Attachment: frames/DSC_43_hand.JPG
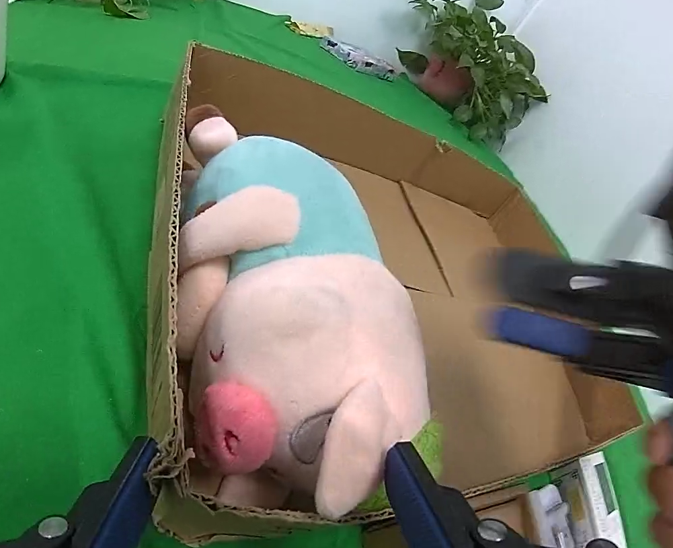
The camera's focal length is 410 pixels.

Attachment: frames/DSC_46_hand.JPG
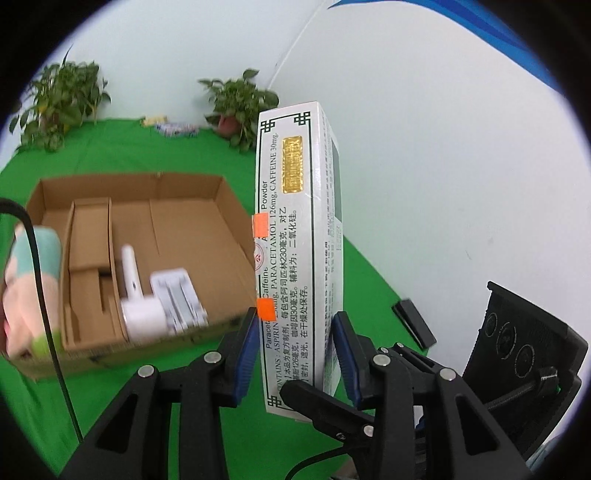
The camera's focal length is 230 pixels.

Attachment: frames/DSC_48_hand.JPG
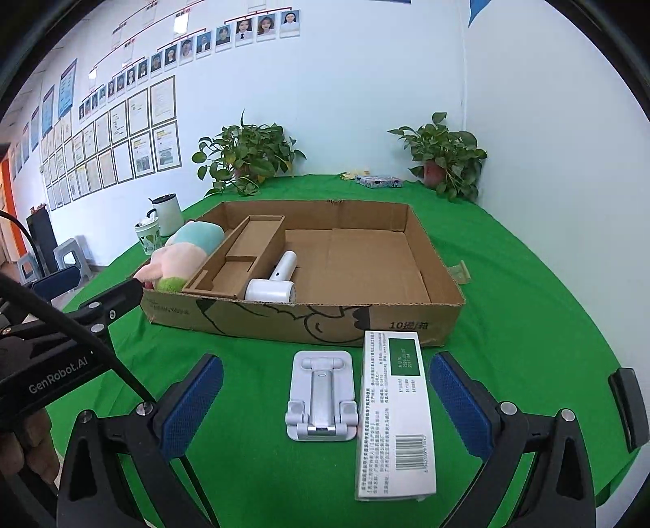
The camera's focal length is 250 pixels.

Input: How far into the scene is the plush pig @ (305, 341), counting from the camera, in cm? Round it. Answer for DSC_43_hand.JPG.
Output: 13
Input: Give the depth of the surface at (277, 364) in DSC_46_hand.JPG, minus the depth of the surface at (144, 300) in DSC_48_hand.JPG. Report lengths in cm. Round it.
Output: -18
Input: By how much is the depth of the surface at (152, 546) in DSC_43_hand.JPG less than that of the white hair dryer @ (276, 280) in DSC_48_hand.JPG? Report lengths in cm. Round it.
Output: 19
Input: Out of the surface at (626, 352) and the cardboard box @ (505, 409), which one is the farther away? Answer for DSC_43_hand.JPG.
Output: cardboard box @ (505, 409)
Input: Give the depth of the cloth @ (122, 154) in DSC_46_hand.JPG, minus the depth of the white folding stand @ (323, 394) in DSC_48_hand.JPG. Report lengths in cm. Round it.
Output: 32
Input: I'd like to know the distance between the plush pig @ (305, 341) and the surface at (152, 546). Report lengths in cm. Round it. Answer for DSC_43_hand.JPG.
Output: 11
